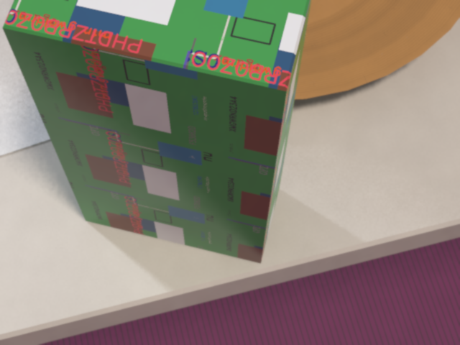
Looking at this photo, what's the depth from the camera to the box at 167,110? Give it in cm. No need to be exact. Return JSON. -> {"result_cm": 27}
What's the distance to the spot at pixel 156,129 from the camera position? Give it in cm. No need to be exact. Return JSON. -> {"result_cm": 29}
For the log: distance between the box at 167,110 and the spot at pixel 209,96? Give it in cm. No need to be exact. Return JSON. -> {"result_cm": 2}
